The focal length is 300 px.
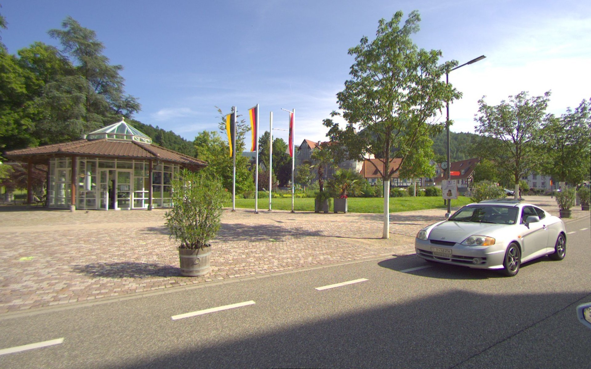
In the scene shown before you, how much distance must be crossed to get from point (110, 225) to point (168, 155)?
33.0ft

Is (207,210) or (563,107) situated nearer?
(207,210)

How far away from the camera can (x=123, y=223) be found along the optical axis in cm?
1170

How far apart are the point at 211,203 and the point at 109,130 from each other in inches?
797

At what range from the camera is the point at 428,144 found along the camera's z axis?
37445mm

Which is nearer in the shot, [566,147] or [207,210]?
[207,210]

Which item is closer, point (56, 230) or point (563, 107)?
point (56, 230)

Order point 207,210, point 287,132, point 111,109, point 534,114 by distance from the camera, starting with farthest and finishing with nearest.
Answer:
point 111,109 → point 287,132 → point 534,114 → point 207,210

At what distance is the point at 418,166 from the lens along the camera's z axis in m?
37.6

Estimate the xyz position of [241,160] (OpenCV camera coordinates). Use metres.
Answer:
(-5.47, -2.44, 29.51)

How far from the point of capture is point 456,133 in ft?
60.4

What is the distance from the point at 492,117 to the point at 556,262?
11327mm

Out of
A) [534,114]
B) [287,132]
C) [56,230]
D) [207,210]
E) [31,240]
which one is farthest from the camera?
[287,132]

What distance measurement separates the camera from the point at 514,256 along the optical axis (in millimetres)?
5798

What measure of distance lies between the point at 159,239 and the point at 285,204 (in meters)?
16.2

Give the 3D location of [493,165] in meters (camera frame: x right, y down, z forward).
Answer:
(11.31, -1.18, 17.50)

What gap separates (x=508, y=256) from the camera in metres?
5.67

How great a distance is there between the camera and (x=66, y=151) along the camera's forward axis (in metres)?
17.4

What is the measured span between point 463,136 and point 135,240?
18.8m

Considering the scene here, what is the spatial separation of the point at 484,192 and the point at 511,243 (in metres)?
7.70

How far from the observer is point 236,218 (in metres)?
14.2

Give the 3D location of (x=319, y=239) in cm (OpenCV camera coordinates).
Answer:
(68, 159, 945)

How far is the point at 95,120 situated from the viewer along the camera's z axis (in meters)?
34.0
